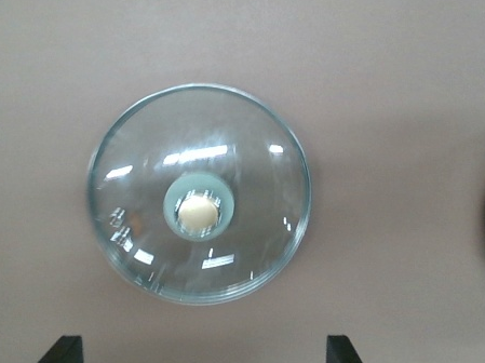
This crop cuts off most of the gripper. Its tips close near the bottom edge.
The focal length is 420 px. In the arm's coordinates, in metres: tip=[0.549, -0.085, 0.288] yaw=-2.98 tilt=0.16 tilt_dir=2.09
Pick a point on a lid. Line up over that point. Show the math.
Lid: pixel (200, 195)
Where the gripper would land: (207, 183)
Offset right in the image ≈ -0.008 m
Offset up in the image ≈ -0.010 m
Image right, in the arm's axes = (cos(yaw), sin(yaw)) = (cos(-2.98), sin(-2.98)) = (-0.987, -0.161)
Image up, in the arm's axes = (-sin(yaw), cos(yaw)) = (0.161, -0.987)
Move = offset right × image right + offset up × image up = -0.008 × (-0.987, -0.161) + (-0.010) × (0.161, -0.987) = (0.006, 0.011) m
Target = tip + move = (0.549, -0.085) + (0.006, 0.011) = (0.555, -0.074) m
Length of the move = √(0.006² + 0.011²) = 0.013 m
Lined up to begin with (within 0.02 m)? 0.013 < 0.02, so yes
